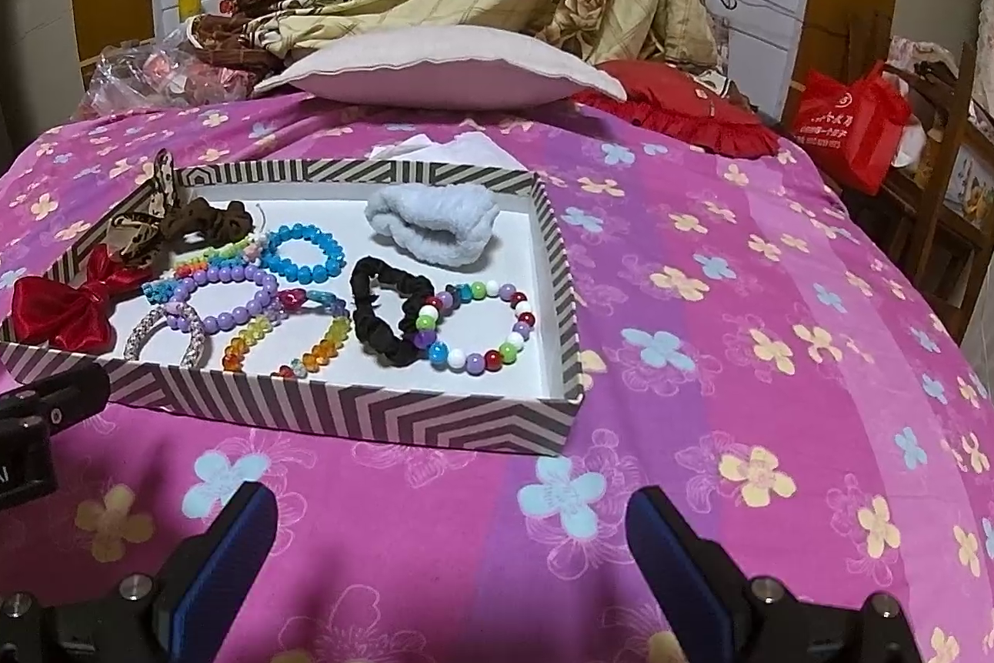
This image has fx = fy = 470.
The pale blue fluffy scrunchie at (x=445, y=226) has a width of 5.0 cm.
